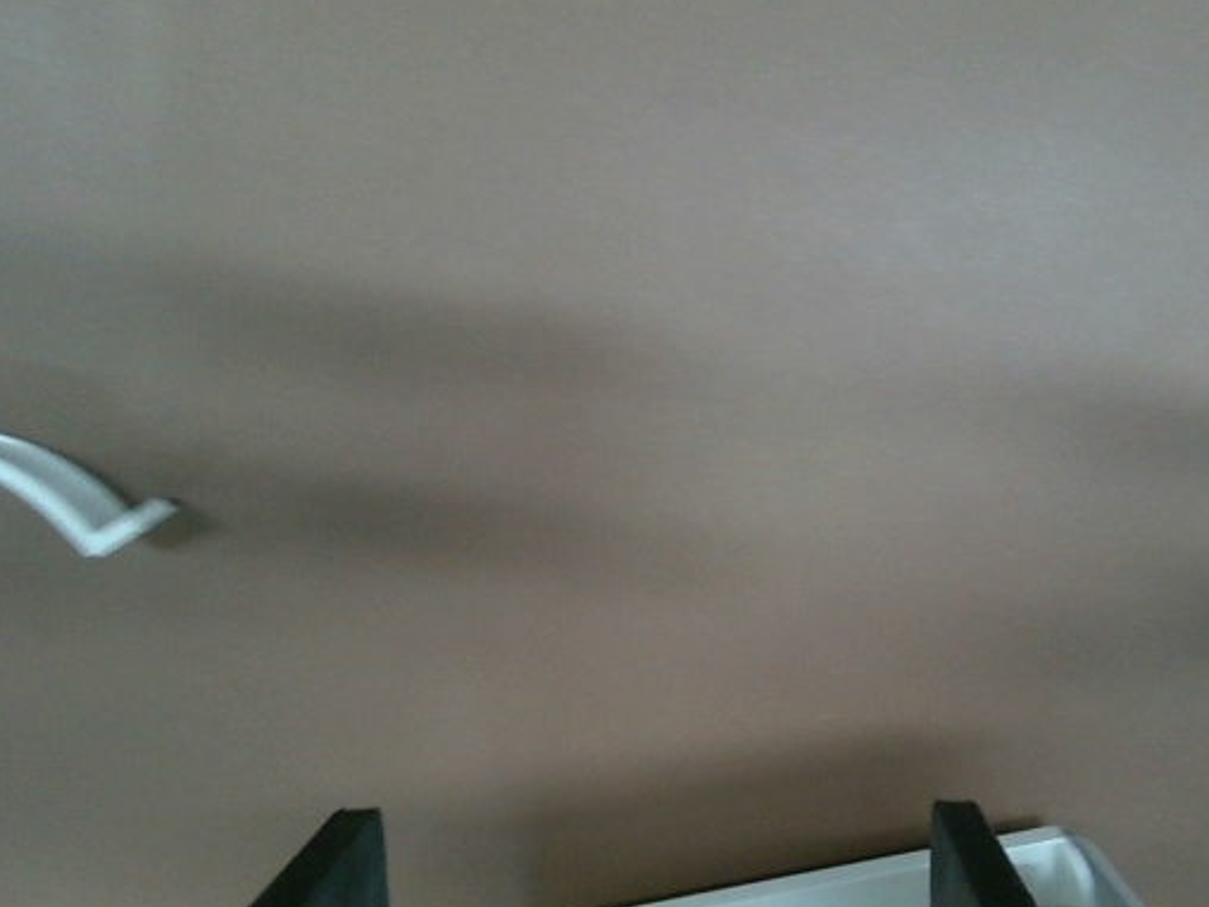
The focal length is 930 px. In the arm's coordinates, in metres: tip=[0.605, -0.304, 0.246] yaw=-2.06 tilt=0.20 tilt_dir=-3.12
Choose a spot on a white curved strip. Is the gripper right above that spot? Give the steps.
White curved strip: pixel (72, 498)
Going straight down, the gripper lands at: (641, 472)
Gap right in the picture ≈ -0.228 m
Gap up in the picture ≈ 0.003 m
Picture right, in the arm's axes = (cos(yaw), sin(yaw)) = (cos(-2.06), sin(-2.06)) = (-0.470, -0.883)
Picture up, in the arm's axes = (-sin(yaw), cos(yaw)) = (0.883, -0.470)
Move = gap right × picture right + gap up × picture up = -0.228 × (-0.470, -0.883) + 0.003 × (0.883, -0.470) = (0.110, 0.200) m
New position = tip + move = (0.605, -0.304) + (0.110, 0.200) = (0.715, -0.104) m
Length of the move = √(0.110² + 0.200²) = 0.228 m
Lined up (within 0.02 m)? 0.228 ≥ 0.02, so no
